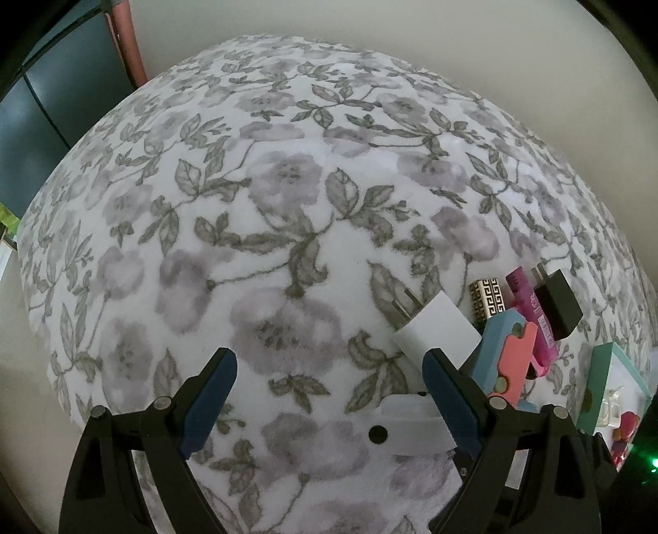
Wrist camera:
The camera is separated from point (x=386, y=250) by 18 cm.
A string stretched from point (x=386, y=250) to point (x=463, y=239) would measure 7 cm.
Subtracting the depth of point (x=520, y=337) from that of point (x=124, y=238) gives 5 cm.
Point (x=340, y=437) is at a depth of 14 cm.
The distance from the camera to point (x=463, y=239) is 19 cm.
